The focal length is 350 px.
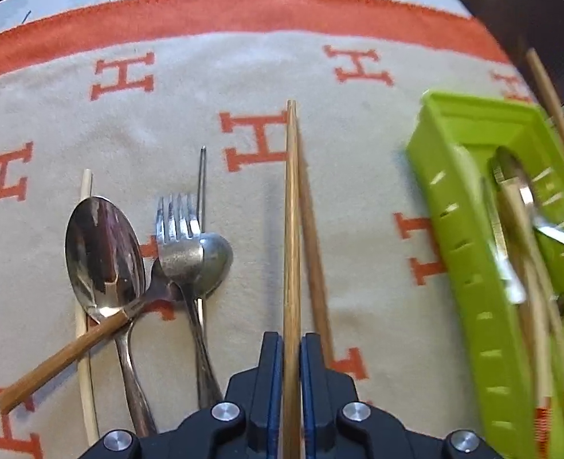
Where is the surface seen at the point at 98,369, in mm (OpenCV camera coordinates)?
(-85, 63, 138)

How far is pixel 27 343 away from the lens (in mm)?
137

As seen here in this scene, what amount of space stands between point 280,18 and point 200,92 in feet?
0.35

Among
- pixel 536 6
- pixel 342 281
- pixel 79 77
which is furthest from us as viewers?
pixel 536 6

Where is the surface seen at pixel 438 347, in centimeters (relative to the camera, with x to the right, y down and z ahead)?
(8.2, 6.1, 16.4)

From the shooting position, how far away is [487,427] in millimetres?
138

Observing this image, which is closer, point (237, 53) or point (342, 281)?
point (342, 281)

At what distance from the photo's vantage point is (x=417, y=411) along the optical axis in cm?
14.9

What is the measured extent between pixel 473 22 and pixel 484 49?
0.195 feet

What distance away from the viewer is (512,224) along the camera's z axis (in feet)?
0.61

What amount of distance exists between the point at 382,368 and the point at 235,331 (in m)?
0.07

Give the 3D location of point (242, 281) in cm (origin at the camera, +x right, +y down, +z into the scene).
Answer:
(-1.9, 2.4, 16.5)

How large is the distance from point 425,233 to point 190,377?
0.14 m

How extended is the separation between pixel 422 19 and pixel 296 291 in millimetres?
309

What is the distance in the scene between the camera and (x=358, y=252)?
0.18 meters

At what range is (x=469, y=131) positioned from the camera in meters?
0.20

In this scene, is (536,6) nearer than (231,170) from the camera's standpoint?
No

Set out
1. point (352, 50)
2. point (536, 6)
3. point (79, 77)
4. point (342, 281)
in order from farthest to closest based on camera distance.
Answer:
1. point (536, 6)
2. point (352, 50)
3. point (79, 77)
4. point (342, 281)

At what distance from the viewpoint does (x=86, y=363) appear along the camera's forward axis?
13.8cm

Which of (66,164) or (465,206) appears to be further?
(66,164)

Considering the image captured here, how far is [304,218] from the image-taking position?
180 mm

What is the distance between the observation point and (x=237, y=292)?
0.16m

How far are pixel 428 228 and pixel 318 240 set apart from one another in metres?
0.07
